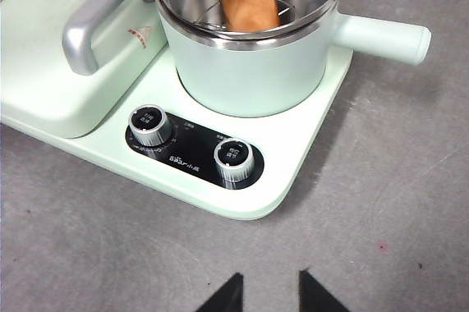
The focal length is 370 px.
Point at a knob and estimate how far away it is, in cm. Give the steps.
Position in the image: (149, 122)
Opposite edges: (141, 107), (159, 143)
Size in the image = sqrt((159 - 141)^2 + (143 - 107)^2) = 40 px
Real size ≈ 3.6 cm
Depth = focal length * real size / size in the image = 370 * 3.6 / 40 = 33.3 cm
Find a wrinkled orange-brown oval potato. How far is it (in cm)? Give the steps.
Position in the image: (247, 16)
Opposite edges: (226, 16), (278, 16)
Size in the image = 278 - 226 = 52 px
Real size ≈ 4.5 cm
Depth = focal length * real size / size in the image = 370 * 4.5 / 52 = 32.0 cm
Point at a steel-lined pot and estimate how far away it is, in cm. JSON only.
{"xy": [255, 74], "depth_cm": 30.7}
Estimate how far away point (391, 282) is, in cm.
33.4
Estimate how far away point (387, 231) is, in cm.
35.8
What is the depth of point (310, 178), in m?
0.386
